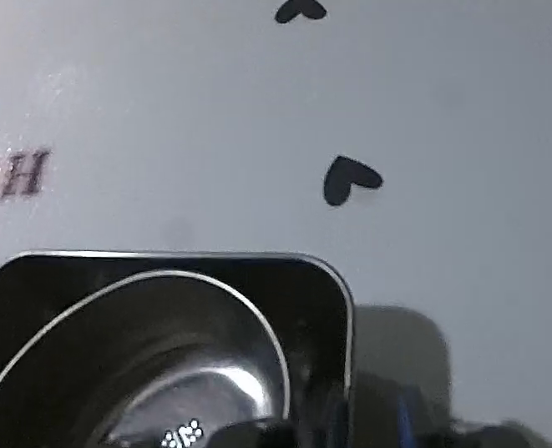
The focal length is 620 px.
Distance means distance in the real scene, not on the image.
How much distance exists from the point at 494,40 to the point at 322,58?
0.272 feet

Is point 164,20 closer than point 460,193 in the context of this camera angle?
No

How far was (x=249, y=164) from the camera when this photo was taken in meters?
0.255

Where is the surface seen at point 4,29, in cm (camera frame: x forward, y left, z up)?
(33.8, 16.9, 11.8)

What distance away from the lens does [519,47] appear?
26.8 cm

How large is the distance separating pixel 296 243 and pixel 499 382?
9.1 centimetres

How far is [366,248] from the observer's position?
22.7 centimetres

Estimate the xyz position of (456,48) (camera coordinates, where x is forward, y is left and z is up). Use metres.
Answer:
(0.272, -0.082, 0.084)

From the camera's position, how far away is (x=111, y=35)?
315 millimetres

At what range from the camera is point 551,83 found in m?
0.255

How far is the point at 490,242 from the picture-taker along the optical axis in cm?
22.0

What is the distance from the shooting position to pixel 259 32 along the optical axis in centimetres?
29.6

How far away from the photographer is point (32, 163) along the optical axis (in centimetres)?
27.8

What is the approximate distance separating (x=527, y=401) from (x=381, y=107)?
138 millimetres

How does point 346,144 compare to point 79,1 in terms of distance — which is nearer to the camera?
point 346,144

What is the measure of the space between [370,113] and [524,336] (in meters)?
0.116

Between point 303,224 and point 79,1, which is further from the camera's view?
point 79,1

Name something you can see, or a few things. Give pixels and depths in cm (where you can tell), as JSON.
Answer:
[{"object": "heart-printed worktop", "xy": [539, 126], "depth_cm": 24.4}, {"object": "square metal tray", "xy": [326, 326]}]
